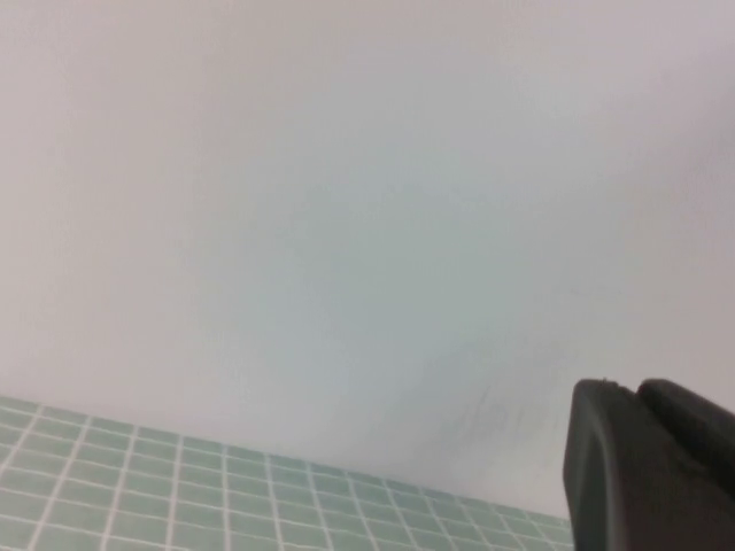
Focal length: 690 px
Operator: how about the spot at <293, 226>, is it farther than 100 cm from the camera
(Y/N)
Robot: N
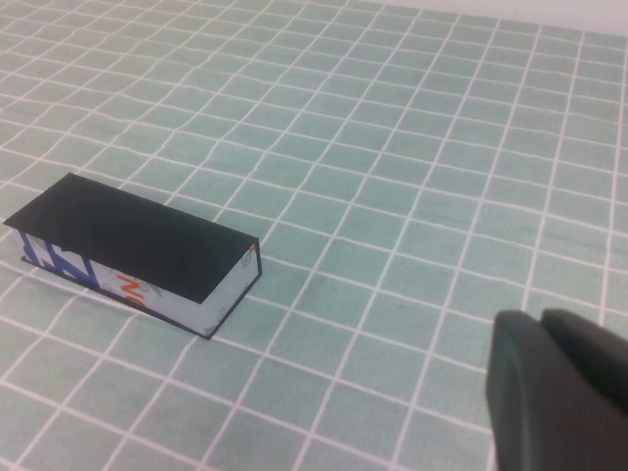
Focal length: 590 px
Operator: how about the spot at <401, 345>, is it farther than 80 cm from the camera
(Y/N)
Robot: N
